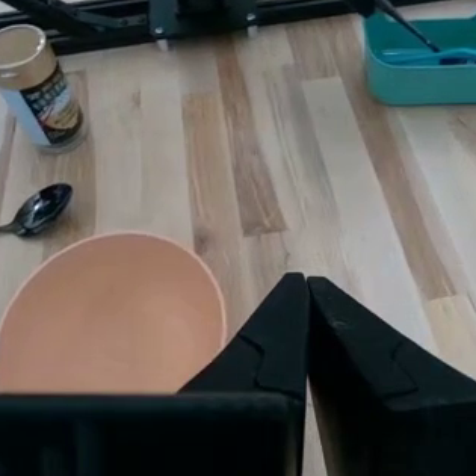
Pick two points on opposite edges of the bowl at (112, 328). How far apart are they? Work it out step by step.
Actual span ≈ 14.5 cm
Opposite edges: (5, 313), (224, 313)
Apparent span = 224 − 5 = 219 px
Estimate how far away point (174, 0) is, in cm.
58.6
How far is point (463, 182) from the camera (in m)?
0.452
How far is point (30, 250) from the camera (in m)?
0.435
